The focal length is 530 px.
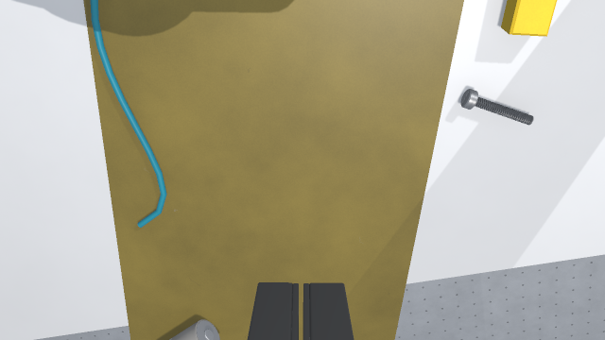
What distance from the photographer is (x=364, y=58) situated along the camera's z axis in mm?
301

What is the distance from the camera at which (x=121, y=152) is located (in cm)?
33.5

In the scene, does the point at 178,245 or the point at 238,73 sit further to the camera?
the point at 178,245

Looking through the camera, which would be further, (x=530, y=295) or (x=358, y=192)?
(x=530, y=295)

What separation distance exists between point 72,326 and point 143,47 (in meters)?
0.24

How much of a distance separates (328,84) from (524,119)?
0.12 metres

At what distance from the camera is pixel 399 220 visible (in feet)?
1.17

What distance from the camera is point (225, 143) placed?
1.082 ft

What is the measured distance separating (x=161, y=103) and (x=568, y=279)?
140.5 cm

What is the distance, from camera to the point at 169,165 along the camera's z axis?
339 millimetres

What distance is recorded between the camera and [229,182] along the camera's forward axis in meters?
0.34

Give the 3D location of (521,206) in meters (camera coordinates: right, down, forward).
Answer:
(0.144, 0.024, 0.347)

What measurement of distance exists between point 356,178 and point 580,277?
1.32 m

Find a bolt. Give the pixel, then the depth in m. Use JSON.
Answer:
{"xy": [492, 107], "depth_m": 0.306}

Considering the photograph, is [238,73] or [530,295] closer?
[238,73]

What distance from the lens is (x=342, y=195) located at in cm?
34.6

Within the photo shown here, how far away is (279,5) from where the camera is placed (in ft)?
0.94

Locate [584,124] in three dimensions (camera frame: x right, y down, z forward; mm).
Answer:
(169, -28, 318)
